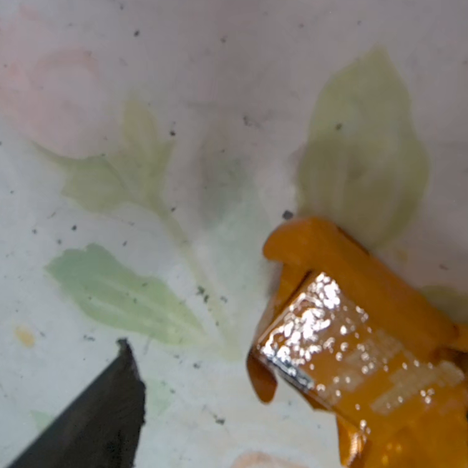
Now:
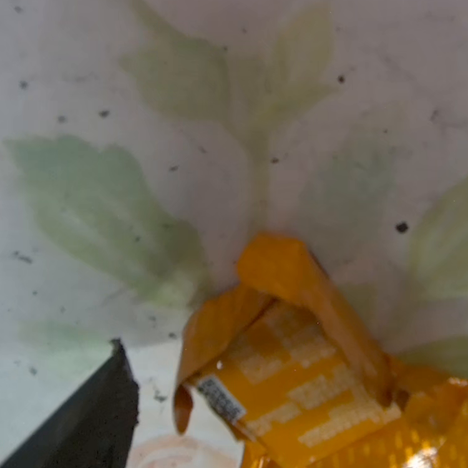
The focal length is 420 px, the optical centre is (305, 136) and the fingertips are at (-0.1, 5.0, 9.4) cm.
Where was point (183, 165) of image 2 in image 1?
[128, 238]
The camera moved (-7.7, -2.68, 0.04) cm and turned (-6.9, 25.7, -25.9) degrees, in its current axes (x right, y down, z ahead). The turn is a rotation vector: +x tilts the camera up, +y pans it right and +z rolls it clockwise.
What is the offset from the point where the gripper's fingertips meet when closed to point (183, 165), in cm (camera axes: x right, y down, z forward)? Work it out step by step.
Match in image 1: (128, 238)
Lens distortion: small
Corrected for the turn = (128, 238) rotated by (6.9, -25.7, 25.9) degrees = (-190, 42)
Disparity in x = -190 - 183 = -373 px
Pixels from centre = -190 - 305 = -495 px
Depth = (focal length · move right - pixels from centre · move ahead) / disparity = (420 · (-7.7) - (-495) · 0.04) / (-373) = (-3234 - (-19.8)) / (-373) = -3214.2 / (-373) = 8.6 cm
Right of the camera = (x - centre x) · depth / focal length = (183 - 305) · 8.6 / 420 = -2.5 cm
Down from the camera = (y - centre y) · depth / focal length = (165 - 136) · 8.6 / 420 = 0.6 cm
Offset = (right, down, depth) - fingertips = (-2.5, 0.6, 8.6) - (-0.1, 5.0, 9.4) = (-2.4, -4.4, -0.8) cm
Would closing now pinch that exact spot? no
